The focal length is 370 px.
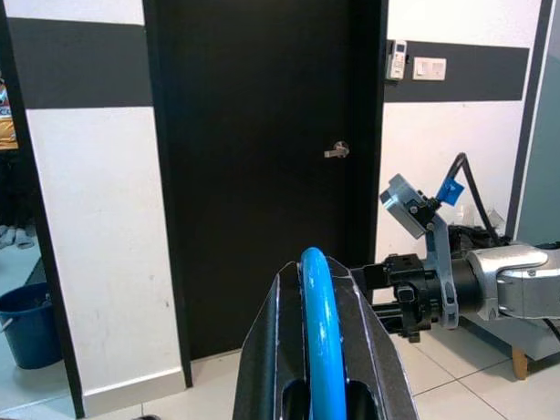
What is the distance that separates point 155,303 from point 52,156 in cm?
53.0

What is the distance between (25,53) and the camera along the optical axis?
912 millimetres

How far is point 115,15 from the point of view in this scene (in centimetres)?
95.7

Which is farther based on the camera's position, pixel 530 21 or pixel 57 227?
pixel 530 21

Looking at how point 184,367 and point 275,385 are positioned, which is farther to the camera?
point 184,367

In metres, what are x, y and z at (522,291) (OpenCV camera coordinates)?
(0.197, 0.067, 0.298)

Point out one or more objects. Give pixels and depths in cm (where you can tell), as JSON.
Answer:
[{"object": "blue hook", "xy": [317, 333], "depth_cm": 6.9}, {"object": "black door", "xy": [261, 163]}]

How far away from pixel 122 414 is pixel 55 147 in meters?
0.832

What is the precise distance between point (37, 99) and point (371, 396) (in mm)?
1137

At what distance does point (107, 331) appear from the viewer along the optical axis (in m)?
1.128

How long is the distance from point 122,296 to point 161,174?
1.302ft

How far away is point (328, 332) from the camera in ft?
0.227

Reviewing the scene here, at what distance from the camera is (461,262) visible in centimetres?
32.0

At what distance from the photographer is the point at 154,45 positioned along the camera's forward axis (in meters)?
1.004

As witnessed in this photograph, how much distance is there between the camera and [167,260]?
3.865ft

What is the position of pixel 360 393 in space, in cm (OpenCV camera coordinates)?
(1.5, 3.3, 6.7)

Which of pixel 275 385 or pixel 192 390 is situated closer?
pixel 275 385

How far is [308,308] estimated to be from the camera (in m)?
0.075
